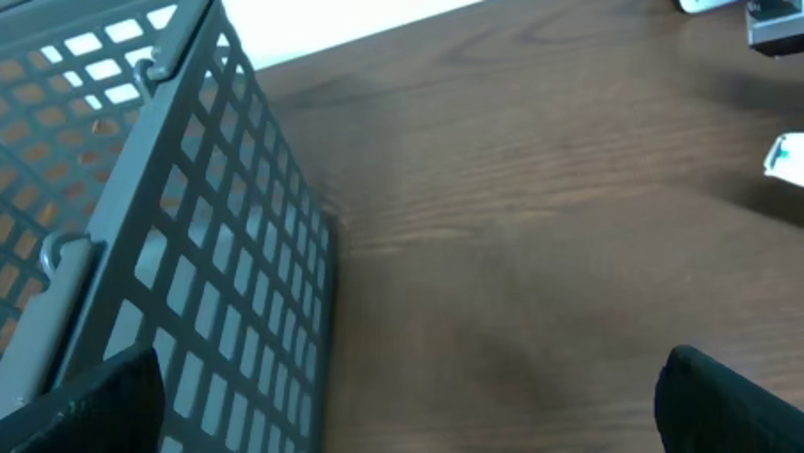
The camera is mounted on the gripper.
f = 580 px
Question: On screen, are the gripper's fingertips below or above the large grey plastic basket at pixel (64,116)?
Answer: below

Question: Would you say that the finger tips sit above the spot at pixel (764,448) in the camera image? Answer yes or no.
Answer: yes

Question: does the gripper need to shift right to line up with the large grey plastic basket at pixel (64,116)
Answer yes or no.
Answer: no

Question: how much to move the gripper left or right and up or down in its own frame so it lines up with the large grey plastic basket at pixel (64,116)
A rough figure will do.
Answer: left: 0.27 m, down: 0.09 m

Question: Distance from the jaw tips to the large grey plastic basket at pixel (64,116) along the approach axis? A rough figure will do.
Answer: 0.35 m

